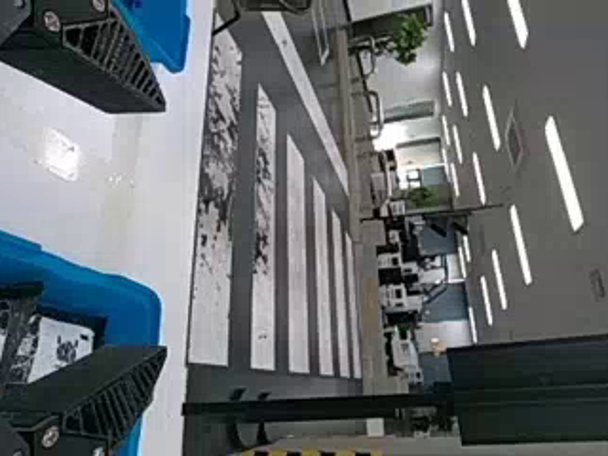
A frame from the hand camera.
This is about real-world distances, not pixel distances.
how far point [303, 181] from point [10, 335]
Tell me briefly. Somewhere around 4.14 m.
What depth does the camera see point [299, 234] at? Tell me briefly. Around 3.99 m.
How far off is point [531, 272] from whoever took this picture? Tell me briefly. Maybe 5.97 m.
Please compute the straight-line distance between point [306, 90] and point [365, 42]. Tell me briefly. About 5.02 m, straight-line.
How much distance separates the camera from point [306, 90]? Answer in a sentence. It's 5.16 m away.
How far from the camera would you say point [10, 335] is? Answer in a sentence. I'd say 0.31 m.
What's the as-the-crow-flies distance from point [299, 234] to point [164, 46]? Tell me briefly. About 3.42 m.
